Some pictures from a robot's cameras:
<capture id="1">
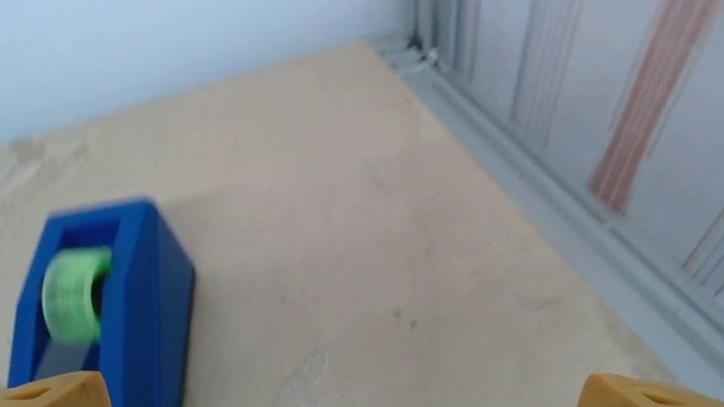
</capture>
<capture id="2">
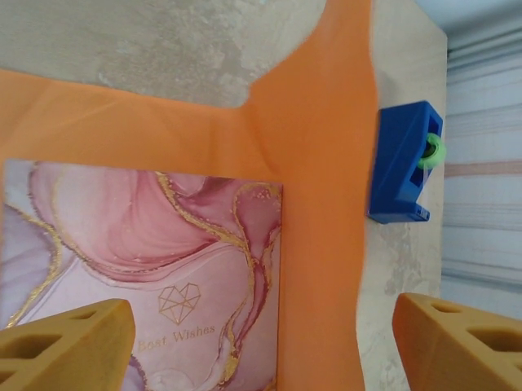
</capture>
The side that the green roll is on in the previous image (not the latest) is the left.
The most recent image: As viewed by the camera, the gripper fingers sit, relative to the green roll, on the left.
